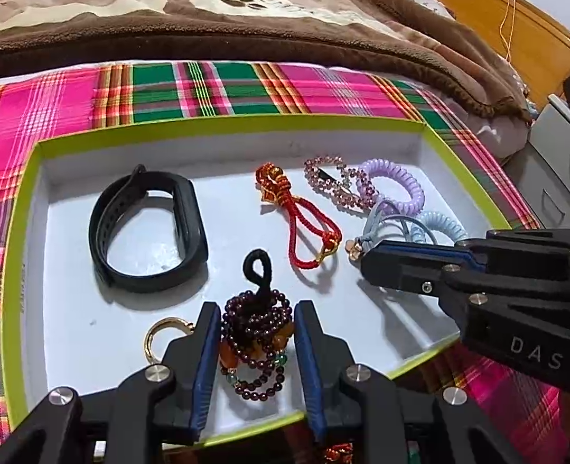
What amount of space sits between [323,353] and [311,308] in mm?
26

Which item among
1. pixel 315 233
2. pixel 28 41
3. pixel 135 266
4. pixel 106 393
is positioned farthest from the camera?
pixel 28 41

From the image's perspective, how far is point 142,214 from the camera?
15.7cm

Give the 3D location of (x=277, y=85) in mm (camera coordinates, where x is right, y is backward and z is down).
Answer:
(-5, -274, -132)

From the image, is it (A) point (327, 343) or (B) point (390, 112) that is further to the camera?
(B) point (390, 112)

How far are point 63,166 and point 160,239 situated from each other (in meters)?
0.07

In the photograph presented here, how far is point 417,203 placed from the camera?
209mm

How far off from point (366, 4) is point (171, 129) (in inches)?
50.55

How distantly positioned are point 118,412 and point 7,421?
0.275 ft

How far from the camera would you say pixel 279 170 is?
0.18 meters

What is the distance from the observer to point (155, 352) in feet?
0.39

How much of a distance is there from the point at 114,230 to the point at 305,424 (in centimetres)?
12.8

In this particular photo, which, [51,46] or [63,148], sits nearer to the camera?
[63,148]

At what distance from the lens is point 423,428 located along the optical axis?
0.07m

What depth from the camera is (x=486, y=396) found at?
145 mm

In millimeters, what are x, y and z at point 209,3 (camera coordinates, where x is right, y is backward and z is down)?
(-161, -602, -527)

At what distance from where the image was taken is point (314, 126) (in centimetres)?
20.4

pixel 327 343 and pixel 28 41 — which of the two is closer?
pixel 327 343

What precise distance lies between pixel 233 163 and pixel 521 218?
279mm

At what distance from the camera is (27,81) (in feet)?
0.66

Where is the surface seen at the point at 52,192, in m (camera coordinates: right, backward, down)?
(-0.129, -0.147, -0.022)

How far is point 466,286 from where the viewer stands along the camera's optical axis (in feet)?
0.35

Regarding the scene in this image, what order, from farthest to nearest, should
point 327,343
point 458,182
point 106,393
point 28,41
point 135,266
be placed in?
point 28,41, point 458,182, point 135,266, point 327,343, point 106,393
